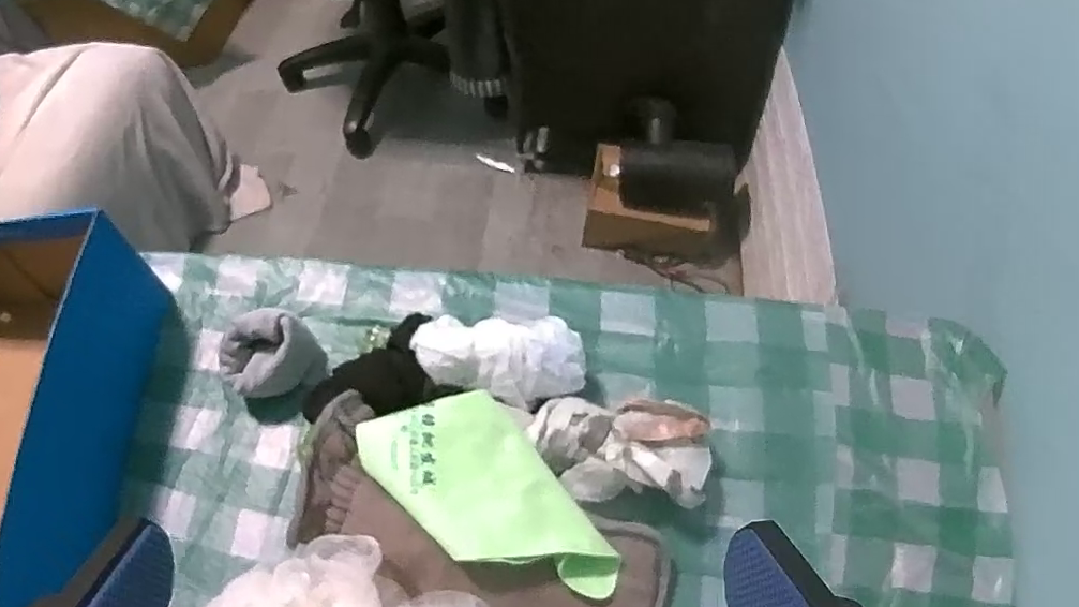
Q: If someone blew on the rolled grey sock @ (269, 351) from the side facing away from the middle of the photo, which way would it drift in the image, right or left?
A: Right.
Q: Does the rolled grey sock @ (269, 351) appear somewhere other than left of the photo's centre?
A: No.
